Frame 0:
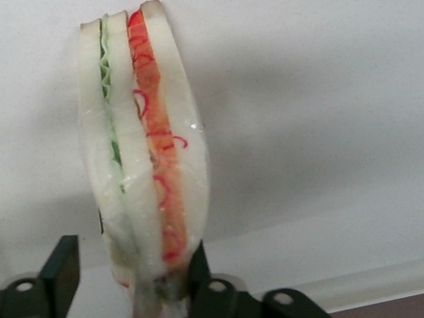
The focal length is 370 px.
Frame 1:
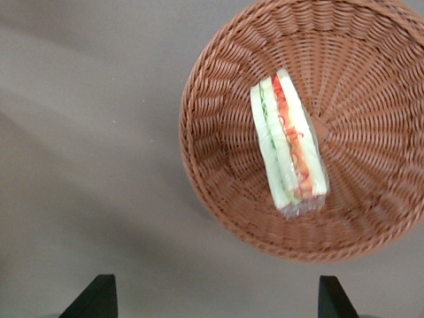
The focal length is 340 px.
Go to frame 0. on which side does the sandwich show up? Left
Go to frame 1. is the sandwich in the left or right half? Right
